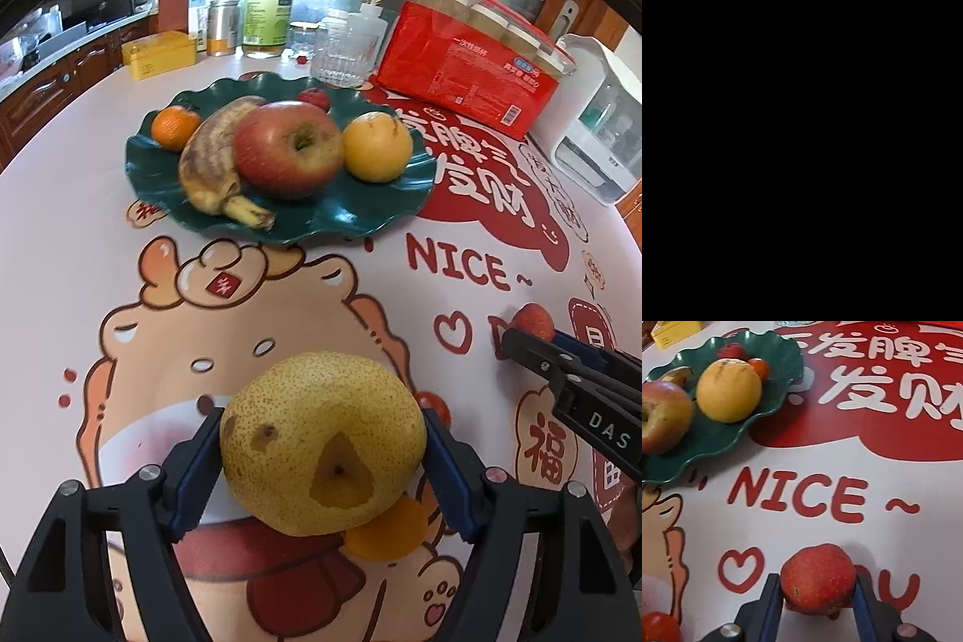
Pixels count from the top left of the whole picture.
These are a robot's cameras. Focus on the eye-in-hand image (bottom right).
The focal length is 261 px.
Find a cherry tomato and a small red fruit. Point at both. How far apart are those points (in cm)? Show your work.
Cherry tomato: at (658, 628), depth ≈ 11.5 cm
Small red fruit: at (818, 584), depth ≈ 10.5 cm
Offset across the image ≈ 9.5 cm
Depth offset = 11.5 − 10.5 = 1.0 cm
Distance = √(offset across the image² + depth offset²) = √(9.5² + 1.0²) = 9.6 cm
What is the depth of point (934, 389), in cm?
20.6
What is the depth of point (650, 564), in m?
0.157
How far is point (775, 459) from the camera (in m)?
0.185
